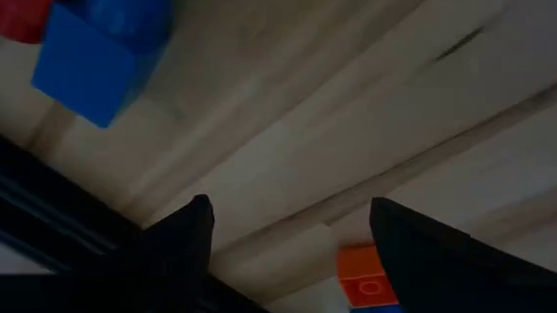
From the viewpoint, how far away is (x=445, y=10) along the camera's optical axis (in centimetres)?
11.6

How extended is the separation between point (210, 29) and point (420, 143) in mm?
106

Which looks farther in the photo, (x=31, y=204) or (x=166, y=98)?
(x=31, y=204)

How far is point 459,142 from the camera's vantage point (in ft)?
0.481

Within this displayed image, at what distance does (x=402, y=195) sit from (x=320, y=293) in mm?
106

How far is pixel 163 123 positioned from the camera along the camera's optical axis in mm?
159

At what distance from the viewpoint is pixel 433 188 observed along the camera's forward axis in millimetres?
164

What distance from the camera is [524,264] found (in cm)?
6.5

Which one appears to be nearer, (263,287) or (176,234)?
(176,234)

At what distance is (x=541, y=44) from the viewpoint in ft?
0.392

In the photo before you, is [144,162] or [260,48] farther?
[144,162]

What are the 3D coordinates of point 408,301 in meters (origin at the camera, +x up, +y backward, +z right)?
(-0.039, -0.086, 0.035)

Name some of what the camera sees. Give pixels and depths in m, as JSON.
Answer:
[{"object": "orange block", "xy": [368, 280], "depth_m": 0.180}, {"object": "blue block", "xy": [94, 52], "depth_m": 0.107}]

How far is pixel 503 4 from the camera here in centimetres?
11.3

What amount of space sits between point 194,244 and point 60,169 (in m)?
0.155

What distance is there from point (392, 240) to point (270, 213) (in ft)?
0.337

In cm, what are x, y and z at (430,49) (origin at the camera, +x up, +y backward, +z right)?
(4.2, -12.5, 5.9)

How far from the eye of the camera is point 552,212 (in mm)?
164
